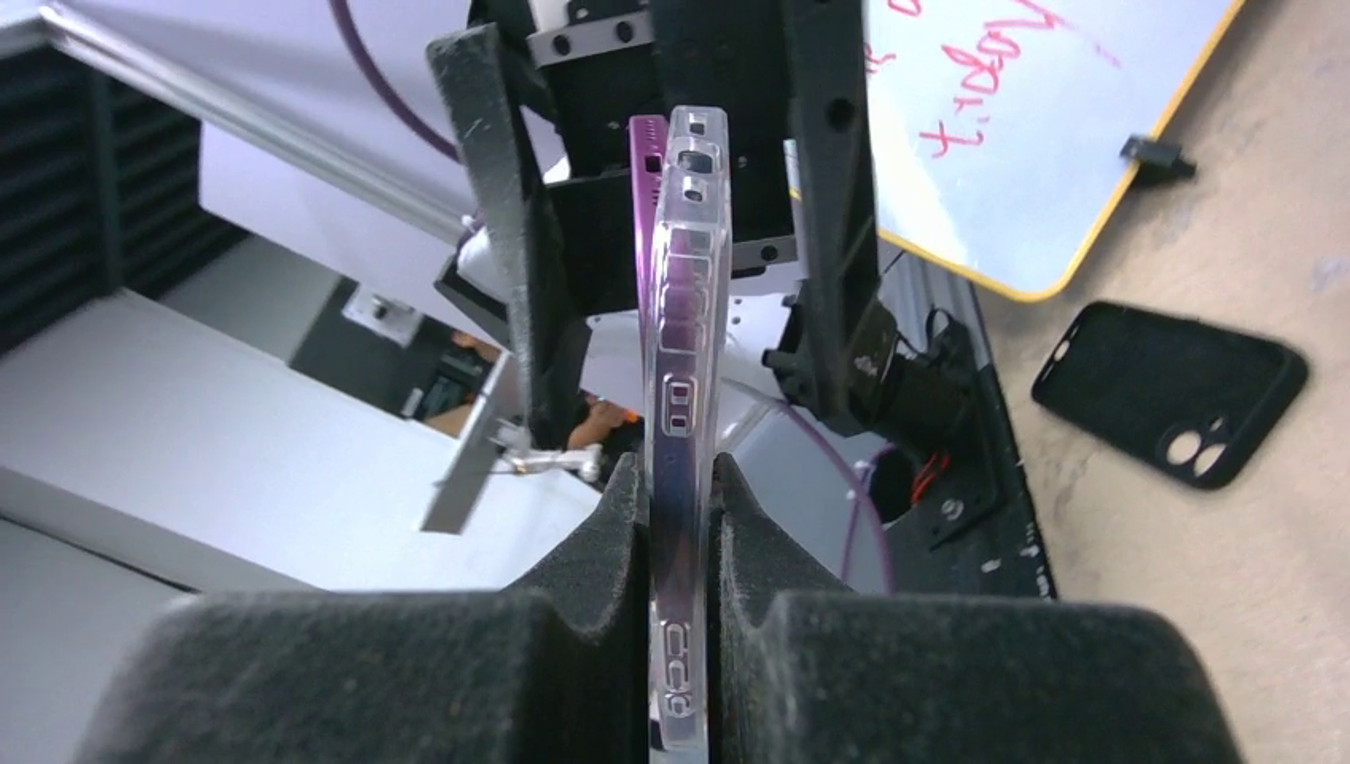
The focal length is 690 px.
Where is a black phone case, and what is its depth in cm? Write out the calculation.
Position in the image: (1154, 378)
Edge pixels: (1131, 454), (1201, 323)
Size in pixels = sqrt((1201 - 1131)**2 + (454 - 323)**2) = 149 px
Actual size ~ 7.4 cm
Depth = focal length * actual size / size in pixels = 690 * 7.4 / 149 = 34.3 cm
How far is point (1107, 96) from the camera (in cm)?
43.6
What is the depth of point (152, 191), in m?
2.80
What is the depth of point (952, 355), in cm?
55.5
